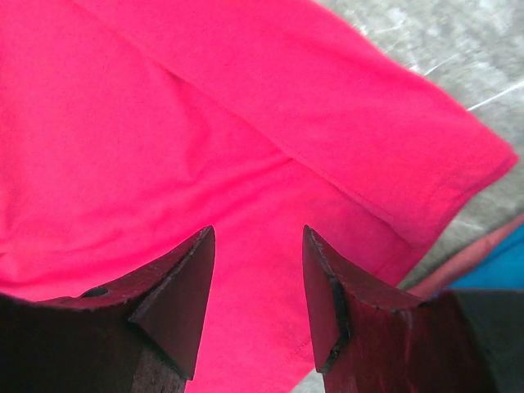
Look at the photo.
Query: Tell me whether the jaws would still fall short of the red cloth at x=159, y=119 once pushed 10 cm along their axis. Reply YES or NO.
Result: NO
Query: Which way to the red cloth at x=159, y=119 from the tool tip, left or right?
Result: left
